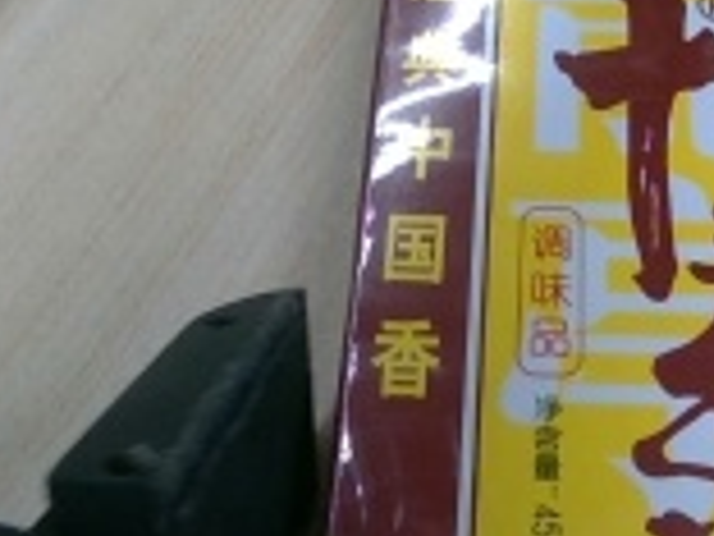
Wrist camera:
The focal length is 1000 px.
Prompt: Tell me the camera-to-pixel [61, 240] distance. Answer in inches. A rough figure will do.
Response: 5

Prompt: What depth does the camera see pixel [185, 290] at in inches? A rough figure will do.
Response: 5

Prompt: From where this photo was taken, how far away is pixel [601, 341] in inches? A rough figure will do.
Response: 3

